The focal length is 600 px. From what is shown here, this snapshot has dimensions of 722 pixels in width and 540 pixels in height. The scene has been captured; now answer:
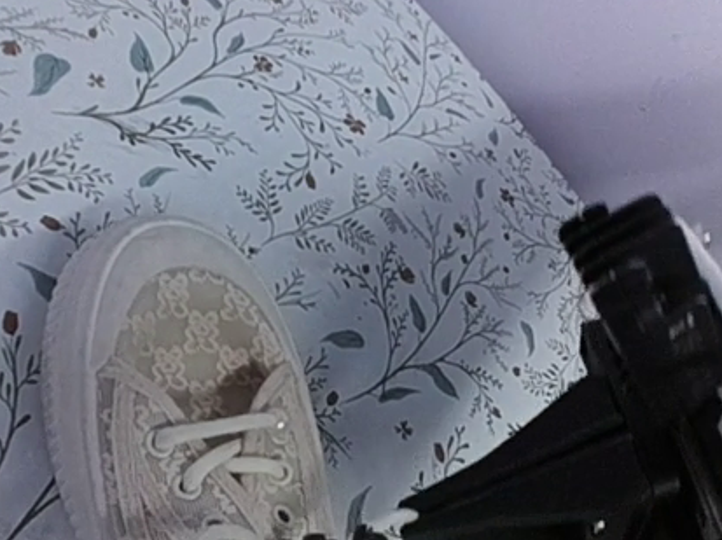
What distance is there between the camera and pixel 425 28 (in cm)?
57.2

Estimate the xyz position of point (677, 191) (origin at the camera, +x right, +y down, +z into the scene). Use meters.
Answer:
(0.361, -0.087, 0.611)

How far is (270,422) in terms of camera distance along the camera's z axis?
0.630 ft

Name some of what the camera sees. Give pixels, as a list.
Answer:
- thin lace strand (392, 521)

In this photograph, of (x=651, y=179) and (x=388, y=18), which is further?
(x=651, y=179)

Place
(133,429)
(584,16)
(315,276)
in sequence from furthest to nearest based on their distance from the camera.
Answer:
1. (584,16)
2. (315,276)
3. (133,429)

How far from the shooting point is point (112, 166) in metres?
0.259

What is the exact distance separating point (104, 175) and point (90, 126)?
0.095 ft

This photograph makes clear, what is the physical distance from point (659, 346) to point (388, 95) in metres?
0.373

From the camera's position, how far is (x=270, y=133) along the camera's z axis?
34.0 centimetres

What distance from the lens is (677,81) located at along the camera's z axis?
549 mm

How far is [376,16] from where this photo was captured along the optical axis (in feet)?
1.693

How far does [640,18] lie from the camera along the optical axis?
53.5 centimetres

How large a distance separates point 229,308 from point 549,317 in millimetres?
306

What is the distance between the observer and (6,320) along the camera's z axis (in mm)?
196

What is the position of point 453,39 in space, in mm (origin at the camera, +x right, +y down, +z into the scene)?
(107, -264, 644)

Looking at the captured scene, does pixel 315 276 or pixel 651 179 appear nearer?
pixel 315 276

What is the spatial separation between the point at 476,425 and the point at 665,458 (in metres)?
0.187
